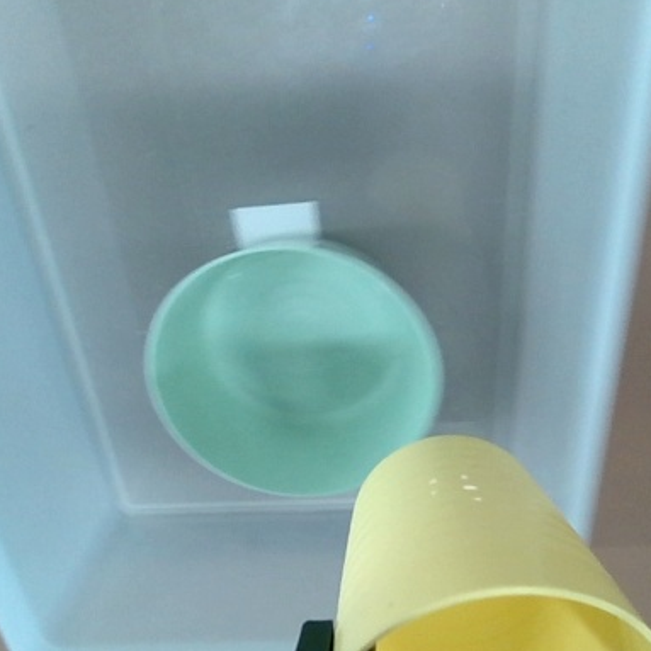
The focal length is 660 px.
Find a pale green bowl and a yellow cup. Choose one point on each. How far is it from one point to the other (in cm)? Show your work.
Pale green bowl: pixel (293, 364), depth ≈ 32.4 cm
Yellow cup: pixel (459, 590), depth ≈ 12.3 cm
Gap in the image plane ≈ 8.0 cm
Depth gap = 32.4 − 12.3 = 20.1 cm
Distance = √(gap in the image plane² + depth gap²) = √(8.0² + 20.1²) = 21.6 cm
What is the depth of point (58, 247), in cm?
29.2
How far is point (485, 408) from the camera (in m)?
0.338
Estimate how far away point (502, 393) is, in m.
0.333
